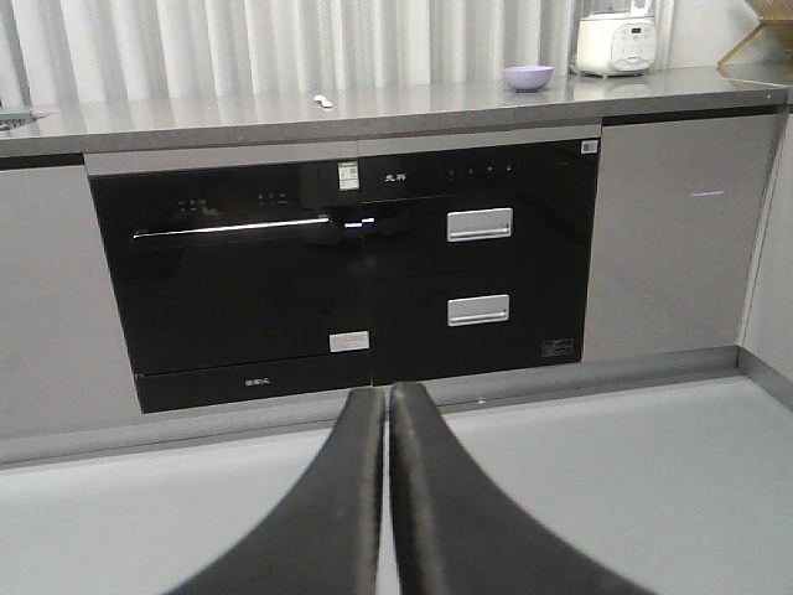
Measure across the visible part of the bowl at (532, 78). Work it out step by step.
Physical size ≈ 11.2 cm
Edges: (504, 78), (549, 78)
Apparent size = 549 - 504 = 45 px
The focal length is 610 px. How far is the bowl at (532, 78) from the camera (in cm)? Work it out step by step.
Distance = focal length · physical size / apparent size = 610 · 11.2 / 45 = 151.8 cm
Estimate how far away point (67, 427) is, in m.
1.540
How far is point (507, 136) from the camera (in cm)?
142.4
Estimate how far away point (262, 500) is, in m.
1.415
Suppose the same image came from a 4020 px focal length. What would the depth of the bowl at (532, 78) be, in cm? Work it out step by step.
Distance = focal length · physical size / apparent size = 4020 · 11.2 / 45 = 1000.5 cm
